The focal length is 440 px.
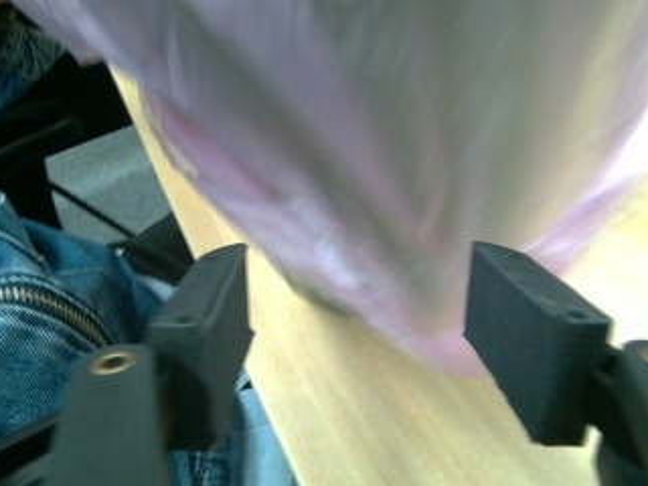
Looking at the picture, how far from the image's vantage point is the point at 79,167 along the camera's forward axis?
1567mm

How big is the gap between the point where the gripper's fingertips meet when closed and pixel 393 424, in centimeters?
11.5

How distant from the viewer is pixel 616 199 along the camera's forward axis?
25.5cm

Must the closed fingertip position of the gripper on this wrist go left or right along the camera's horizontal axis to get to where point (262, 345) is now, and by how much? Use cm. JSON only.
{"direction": "left", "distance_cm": 4.1}

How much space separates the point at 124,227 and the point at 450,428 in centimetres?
130.6

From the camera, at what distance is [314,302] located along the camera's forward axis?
24.1 centimetres

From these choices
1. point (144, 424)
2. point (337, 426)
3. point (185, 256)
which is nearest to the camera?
point (144, 424)

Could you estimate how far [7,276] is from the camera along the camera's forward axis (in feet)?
0.590

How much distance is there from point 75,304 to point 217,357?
15.6 cm

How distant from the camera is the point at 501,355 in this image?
0.295ft

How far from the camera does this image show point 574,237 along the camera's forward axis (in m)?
0.241

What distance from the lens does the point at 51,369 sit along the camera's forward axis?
0.570ft

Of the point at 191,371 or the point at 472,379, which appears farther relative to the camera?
the point at 472,379

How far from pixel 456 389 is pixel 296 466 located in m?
0.079

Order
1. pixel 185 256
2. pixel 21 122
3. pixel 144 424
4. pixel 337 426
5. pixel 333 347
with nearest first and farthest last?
pixel 144 424, pixel 337 426, pixel 333 347, pixel 185 256, pixel 21 122

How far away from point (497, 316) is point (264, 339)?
16.3 cm

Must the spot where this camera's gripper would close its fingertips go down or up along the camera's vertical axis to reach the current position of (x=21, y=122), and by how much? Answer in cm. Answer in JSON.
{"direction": "up", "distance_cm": 11.9}

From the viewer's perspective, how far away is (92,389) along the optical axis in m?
0.059

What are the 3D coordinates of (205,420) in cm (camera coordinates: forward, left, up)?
(7.1, 1.9, -2.9)

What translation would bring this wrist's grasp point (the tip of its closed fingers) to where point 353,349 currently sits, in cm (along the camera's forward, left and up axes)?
(11.1, -0.7, -4.7)

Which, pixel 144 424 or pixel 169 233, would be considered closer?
pixel 144 424

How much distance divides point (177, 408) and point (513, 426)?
0.165 metres

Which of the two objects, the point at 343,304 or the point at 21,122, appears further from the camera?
the point at 21,122

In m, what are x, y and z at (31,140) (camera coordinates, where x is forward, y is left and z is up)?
(0.404, 0.272, 0.095)

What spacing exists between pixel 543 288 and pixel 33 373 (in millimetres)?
181

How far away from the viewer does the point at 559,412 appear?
0.248 ft

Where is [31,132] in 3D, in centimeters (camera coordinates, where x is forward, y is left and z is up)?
(41.2, 27.7, 10.4)
